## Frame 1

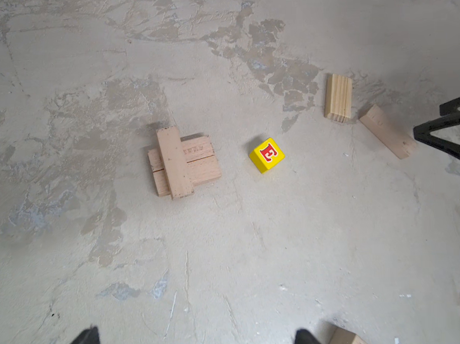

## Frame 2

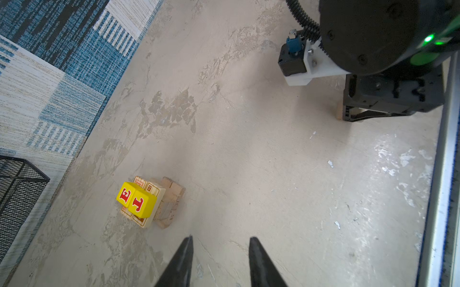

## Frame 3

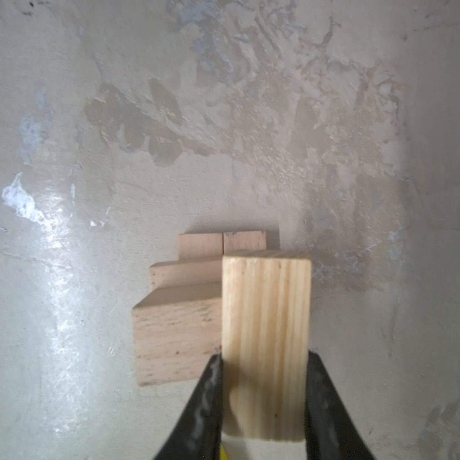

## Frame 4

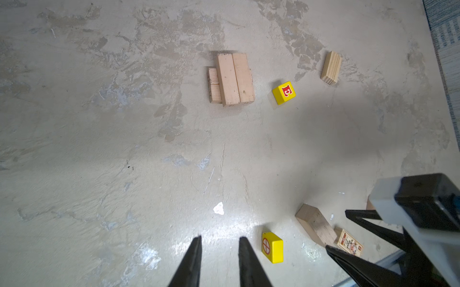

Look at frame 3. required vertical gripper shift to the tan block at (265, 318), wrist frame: 24 millimetres up
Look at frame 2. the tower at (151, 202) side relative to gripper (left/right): left
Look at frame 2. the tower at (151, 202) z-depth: 245 millimetres
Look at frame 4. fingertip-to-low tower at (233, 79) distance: 206 millimetres
